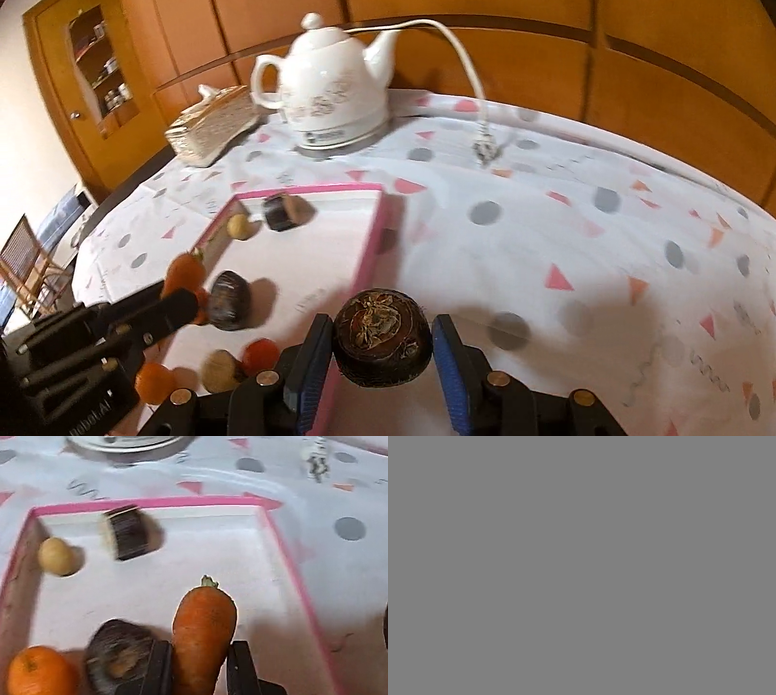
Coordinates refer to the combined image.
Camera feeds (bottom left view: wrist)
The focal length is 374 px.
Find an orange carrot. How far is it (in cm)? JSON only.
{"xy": [202, 653], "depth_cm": 11.1}
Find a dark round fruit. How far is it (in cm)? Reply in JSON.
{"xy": [117, 659], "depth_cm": 18.2}
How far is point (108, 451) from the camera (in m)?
0.368
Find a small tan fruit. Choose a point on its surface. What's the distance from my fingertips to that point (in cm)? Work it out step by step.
Where the fingertips would meet: at (196, 650), depth ≈ 13.1 cm
Small tan fruit: at (56, 555), depth ≈ 24.5 cm
Forward = object depth − fingertip depth = 24.5 − 13.1 = 11.4 cm
Right of the fingertips ≈ -9.7 cm
Down from the fingertips ≈ -3.3 cm
Distance = √(forward² + right² + down²) = √(11.4² + (-9.7)² + (-3.3)²) = 15.3 cm
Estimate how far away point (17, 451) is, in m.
0.380
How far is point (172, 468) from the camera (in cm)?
36.5
